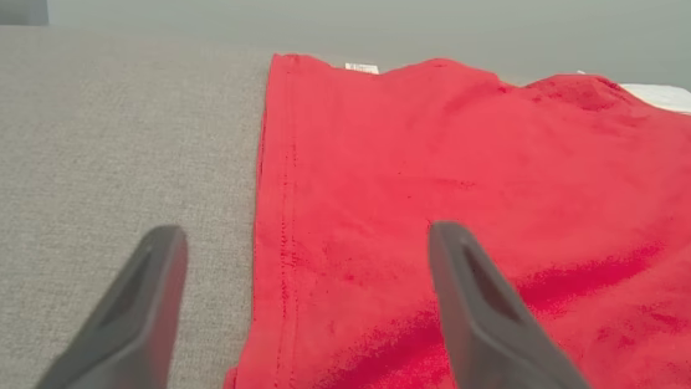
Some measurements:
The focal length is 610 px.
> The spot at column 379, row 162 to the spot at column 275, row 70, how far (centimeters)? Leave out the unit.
13
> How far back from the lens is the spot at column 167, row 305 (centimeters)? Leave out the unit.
9
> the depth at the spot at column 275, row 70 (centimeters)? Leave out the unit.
42
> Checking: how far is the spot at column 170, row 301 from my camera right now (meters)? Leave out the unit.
0.09
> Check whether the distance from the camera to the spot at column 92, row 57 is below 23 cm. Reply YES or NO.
NO
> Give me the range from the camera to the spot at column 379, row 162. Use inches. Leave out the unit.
13
